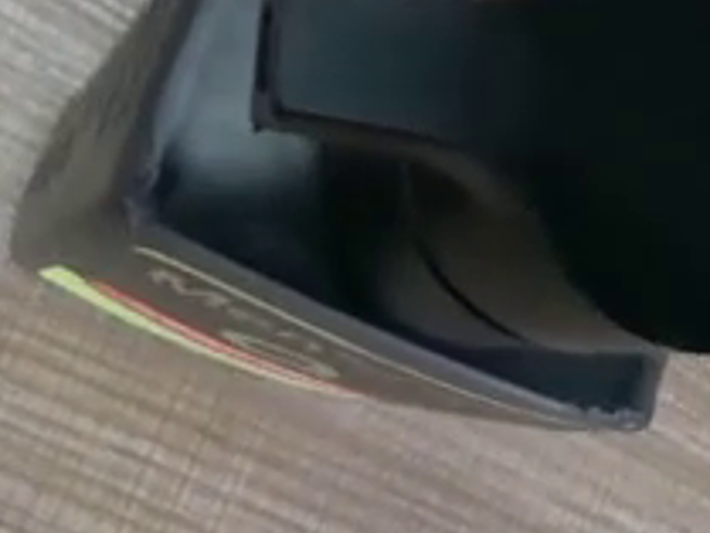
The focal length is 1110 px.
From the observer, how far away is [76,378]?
19.2cm

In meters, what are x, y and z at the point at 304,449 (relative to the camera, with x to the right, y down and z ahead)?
(-0.010, 0.035, 0.208)

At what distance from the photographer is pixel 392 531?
0.214m

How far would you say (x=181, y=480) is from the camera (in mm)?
199

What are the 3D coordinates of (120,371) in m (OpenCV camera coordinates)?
(-0.042, 0.019, 0.195)

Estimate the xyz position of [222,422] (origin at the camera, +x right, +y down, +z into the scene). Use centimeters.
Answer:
(-2.5, 2.9, 20.2)

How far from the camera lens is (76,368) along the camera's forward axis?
0.192 metres

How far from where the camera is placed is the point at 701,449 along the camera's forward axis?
24.4 cm

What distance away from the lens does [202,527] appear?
0.656 feet

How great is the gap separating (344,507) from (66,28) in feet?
0.337

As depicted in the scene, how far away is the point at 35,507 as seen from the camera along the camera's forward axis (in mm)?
189

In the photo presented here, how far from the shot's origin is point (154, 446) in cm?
19.7

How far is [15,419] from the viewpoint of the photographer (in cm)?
18.8
